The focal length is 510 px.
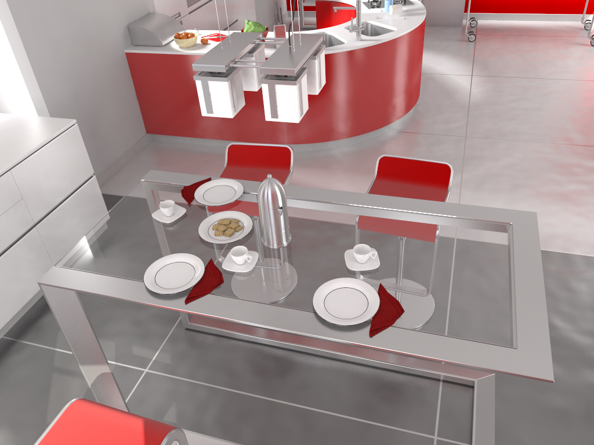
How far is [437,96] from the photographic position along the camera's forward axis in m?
5.34

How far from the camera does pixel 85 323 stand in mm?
2061

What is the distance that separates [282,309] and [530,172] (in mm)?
3116

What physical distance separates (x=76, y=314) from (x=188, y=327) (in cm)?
98

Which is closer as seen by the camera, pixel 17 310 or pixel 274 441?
pixel 274 441

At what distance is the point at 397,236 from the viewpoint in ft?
6.30

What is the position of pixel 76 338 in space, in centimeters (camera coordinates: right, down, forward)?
(-88, 46, 205)

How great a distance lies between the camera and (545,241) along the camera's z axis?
337 centimetres

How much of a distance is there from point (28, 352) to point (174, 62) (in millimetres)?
2574

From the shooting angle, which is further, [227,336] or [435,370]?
[227,336]

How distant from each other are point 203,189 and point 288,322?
2.88ft

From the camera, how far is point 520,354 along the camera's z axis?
145 cm

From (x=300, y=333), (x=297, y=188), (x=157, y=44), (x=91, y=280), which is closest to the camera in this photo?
(x=300, y=333)

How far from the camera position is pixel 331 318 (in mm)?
1593

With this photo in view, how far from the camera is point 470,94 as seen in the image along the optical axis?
17.5 ft

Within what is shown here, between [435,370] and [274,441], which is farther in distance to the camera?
[435,370]

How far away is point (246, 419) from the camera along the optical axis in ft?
8.08

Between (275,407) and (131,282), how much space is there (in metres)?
1.09

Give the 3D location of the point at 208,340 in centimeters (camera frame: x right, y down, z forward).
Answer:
(-49, 66, 288)

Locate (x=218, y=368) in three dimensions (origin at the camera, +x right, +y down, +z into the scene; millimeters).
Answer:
(-415, 774, 2717)

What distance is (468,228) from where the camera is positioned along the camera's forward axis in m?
1.93

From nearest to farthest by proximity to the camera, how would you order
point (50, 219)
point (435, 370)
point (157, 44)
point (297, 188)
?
point (297, 188)
point (435, 370)
point (50, 219)
point (157, 44)

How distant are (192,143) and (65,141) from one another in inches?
66.6
